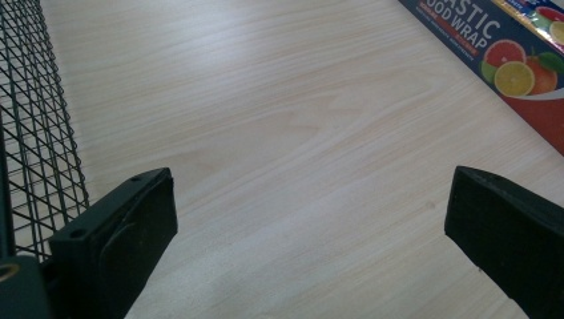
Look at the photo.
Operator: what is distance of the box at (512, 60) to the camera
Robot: I'd estimate 23.4 cm.
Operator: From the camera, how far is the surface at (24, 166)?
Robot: It's about 16.5 cm away.
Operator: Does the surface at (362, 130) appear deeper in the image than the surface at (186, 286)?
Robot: Yes
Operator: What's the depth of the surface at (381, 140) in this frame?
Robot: 21.6 cm.
